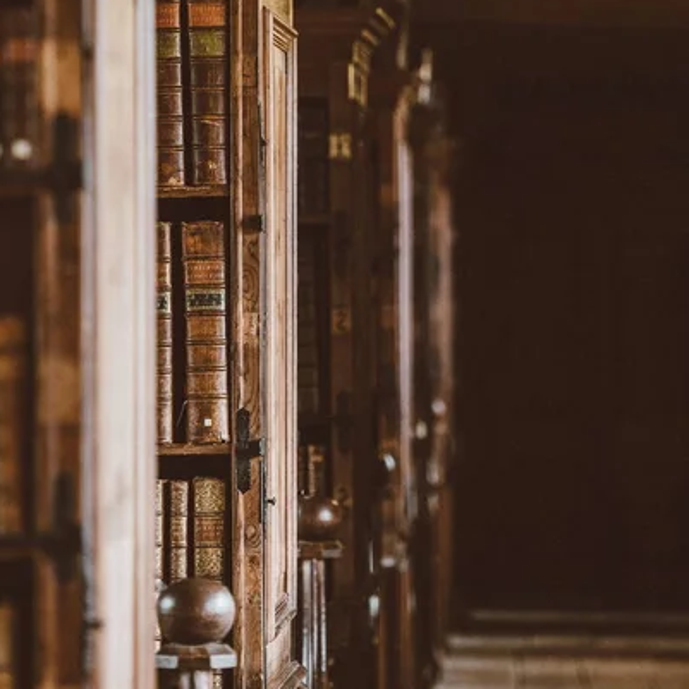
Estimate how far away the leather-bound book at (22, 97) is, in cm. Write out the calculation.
Edges: (19, 9), (21, 166)
Actual size ≈ 23.0 cm
Size in the image = √((21 − 19)² + (166 − 9)²) = 157 px
Focal length ≈ 2860 px
Depth = focal length × actual size / size in the image = 2860 × 23.0 / 157 = 419.0 cm
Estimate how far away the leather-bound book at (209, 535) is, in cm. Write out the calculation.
Edges: (208, 477), (208, 578)
Actual size ≈ 23.0 cm
Size in the image = 578 − 477 = 101 px
Depth = focal length × actual size / size in the image = 2860 × 23.0 / 101 = 651.3 cm
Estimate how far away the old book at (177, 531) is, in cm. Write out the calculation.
Edges: (177, 480), (177, 580)
Actual size ≈ 22.9 cm
Size in the image = 580 − 480 = 100 px
Depth = focal length × actual size / size in the image = 2860 × 22.9 / 100 = 654.9 cm
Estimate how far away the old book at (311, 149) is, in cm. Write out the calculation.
Edges: (313, 97), (313, 215)
Actual size ≈ 37.0 cm
Size in the image = 215 − 97 = 118 px
Depth = focal length × actual size / size in the image = 2860 × 37.0 / 118 = 896.8 cm
